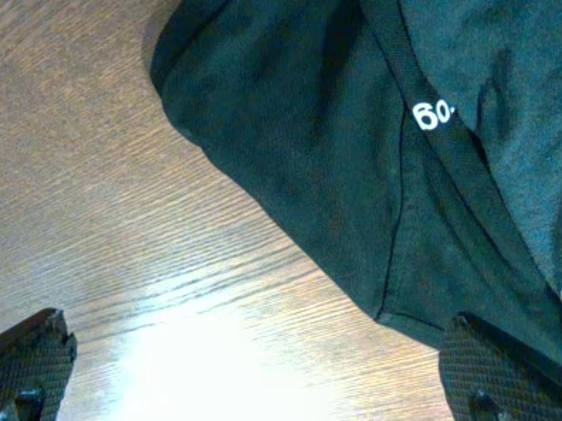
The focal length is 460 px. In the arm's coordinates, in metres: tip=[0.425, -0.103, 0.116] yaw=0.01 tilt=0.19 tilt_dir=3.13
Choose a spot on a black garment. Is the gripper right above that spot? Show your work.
Black garment: at (375, 125)
Going straight down, the gripper lands at: (306, 145)
Gap right in the picture ≈ 0.027 m
Gap up in the picture ≈ 0.010 m
Picture right, in the arm's axes = (cos(yaw), sin(yaw)) = (cos(0.01), sin(0.01)) = (1.000, 0.010)
Picture up, in the arm's axes = (-sin(yaw), cos(yaw)) = (-0.010, 1.000)
Move = gap right × picture right + gap up × picture up = 0.027 × (1.000, 0.010) + 0.010 × (-0.010, 1.000) = (0.027, 0.010) m
Goal = tip + move = (0.425, -0.103) + (0.027, 0.010) = (0.452, -0.093) m
Distance to move = √(0.027² + 0.010²) = 0.029 m
Lined up (within 0.02 m)? 0.029 ≥ 0.02, so no
